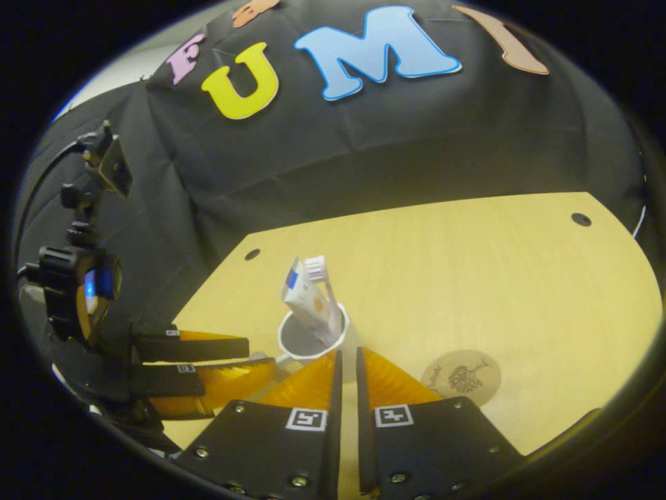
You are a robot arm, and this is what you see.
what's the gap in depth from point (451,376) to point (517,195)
approx. 22.8 cm

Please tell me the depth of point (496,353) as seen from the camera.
approx. 18.1 cm

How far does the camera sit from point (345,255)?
approx. 48.1 cm

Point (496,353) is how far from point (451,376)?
approx. 6.4 cm

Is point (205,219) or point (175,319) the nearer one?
point (175,319)

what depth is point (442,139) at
approx. 42.0 cm

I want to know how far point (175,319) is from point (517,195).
approx. 102.9 cm

